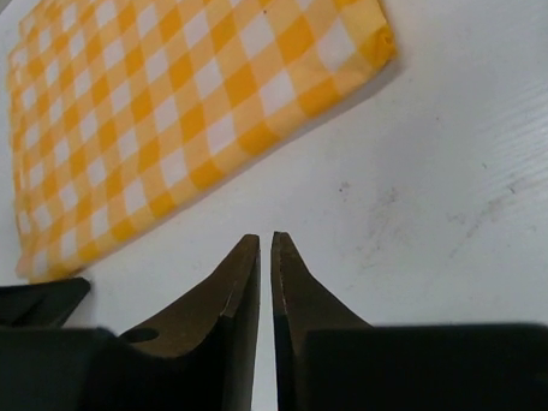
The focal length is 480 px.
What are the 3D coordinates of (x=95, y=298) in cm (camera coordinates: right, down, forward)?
(-16.0, 8.3, 43.3)

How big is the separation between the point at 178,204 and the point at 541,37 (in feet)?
0.847

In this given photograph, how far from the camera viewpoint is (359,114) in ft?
0.928

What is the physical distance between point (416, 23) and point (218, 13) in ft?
0.508

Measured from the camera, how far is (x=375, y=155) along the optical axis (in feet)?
0.901

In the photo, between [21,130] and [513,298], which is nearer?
[513,298]

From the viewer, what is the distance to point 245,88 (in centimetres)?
32.2

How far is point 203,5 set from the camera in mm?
361

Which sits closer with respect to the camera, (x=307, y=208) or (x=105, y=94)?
(x=307, y=208)

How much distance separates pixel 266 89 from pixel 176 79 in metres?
0.100

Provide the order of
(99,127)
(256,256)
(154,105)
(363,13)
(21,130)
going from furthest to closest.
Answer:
(21,130) > (99,127) > (154,105) > (363,13) > (256,256)

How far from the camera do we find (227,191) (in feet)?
1.128

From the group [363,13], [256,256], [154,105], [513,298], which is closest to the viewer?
[256,256]

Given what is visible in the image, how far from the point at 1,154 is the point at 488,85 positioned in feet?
1.857

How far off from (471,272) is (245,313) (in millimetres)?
185

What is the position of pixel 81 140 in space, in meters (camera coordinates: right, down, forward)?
(-0.183, -0.062, 0.451)

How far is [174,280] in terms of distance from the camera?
14.60 inches

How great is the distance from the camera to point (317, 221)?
0.295 meters

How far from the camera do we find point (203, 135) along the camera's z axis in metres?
0.342

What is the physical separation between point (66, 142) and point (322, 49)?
303 mm

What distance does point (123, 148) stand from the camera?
40.6 centimetres

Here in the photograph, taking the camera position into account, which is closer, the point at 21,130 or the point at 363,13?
the point at 363,13

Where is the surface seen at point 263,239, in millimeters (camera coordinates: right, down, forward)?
(-7, 23, 320)
